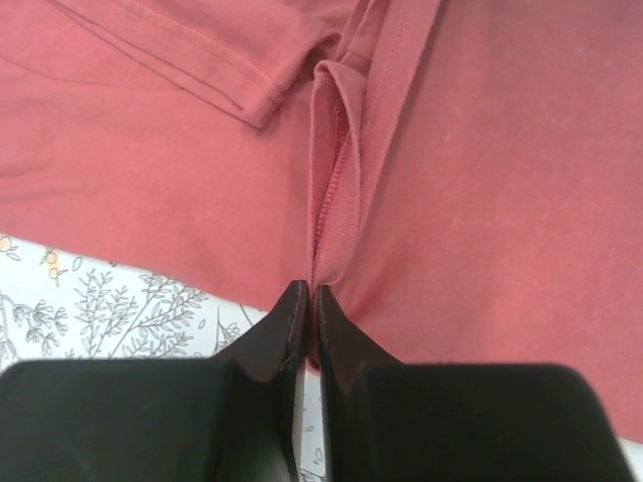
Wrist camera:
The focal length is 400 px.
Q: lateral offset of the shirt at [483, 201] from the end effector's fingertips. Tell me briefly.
About 7.9cm to the right, I think.
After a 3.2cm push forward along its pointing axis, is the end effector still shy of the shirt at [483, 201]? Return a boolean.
True
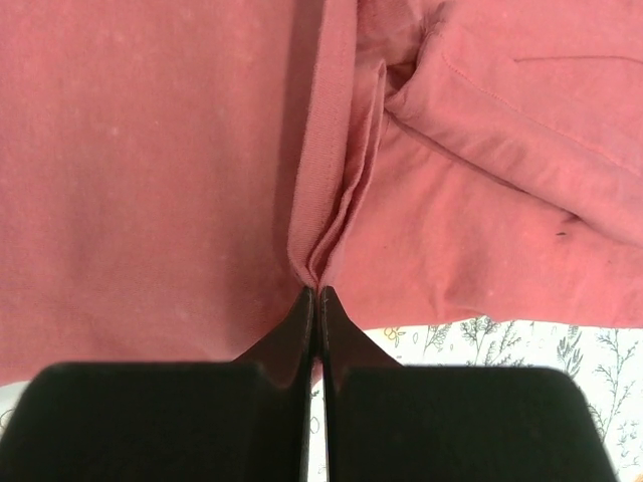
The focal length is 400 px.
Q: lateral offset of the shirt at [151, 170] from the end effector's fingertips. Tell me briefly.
About 6.3cm to the left, I think.
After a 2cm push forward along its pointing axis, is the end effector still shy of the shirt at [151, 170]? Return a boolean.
True
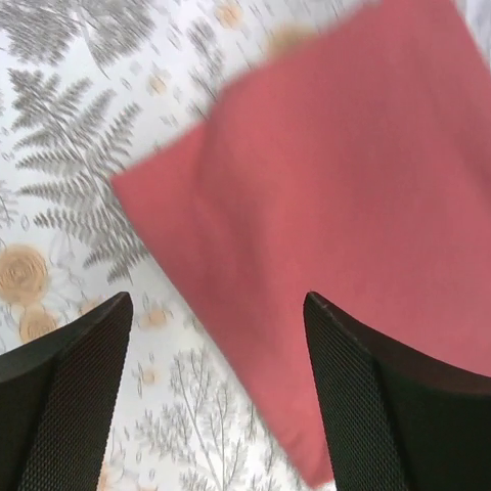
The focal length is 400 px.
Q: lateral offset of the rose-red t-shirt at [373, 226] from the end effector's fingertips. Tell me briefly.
About 9.4cm to the right, I think.
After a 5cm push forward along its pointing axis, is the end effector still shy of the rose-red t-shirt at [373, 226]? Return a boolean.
True
